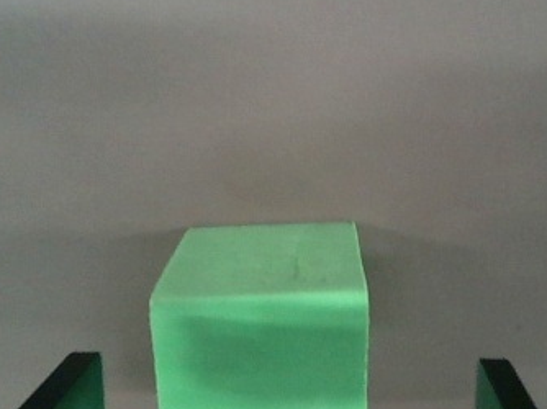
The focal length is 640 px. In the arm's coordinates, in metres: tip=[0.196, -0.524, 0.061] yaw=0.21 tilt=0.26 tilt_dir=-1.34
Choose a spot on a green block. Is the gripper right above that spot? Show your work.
Green block: at (262, 380)
Spot straight below the gripper: (291, 379)
Error right in the picture ≈ -0.007 m
Error up in the picture ≈ 0.000 m
Picture right, in the arm's axes = (cos(yaw), sin(yaw)) = (cos(0.21), sin(0.21)) = (0.978, 0.208)
Picture up, in the arm's axes = (-sin(yaw), cos(yaw)) = (-0.208, 0.978)
Move = error right × picture right + error up × picture up = -0.007 × (0.978, 0.208) + 0.000 × (-0.208, 0.978) = (-0.007, -0.001) m
New position = tip + move = (0.196, -0.524) + (-0.007, -0.001) = (0.189, -0.525) m
Distance to move = √((-0.007)² + (-0.001)²) = 0.007 m
Lined up (within 0.02 m)? 0.007 < 0.02, so yes
